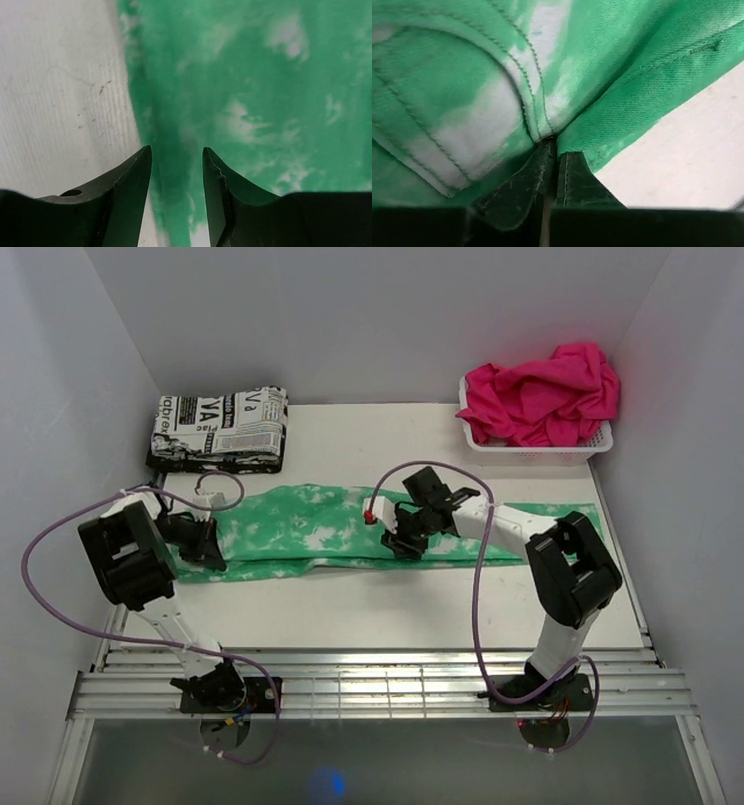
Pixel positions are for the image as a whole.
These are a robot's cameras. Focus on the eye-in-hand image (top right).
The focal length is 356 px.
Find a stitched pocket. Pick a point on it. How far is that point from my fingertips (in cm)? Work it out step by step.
Where the fingertips would meet: pixel (558, 151), depth ≈ 14.9 cm
Stitched pocket: pixel (398, 104), depth ≈ 11.3 cm
Forward = object depth - fingertip depth = 11.3 - 14.9 = -3.6 cm
Right of the fingertips ≈ -5.0 cm
Down from the fingertips ≈ -1.9 cm
Distance = sqrt(forward^2 + right^2 + down^2) = sqrt((-3.6)^2 + (-5.0)^2 + (-1.9)^2) = 6.4 cm
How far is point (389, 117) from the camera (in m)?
0.113
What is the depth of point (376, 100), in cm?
10.9
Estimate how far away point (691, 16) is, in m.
0.148
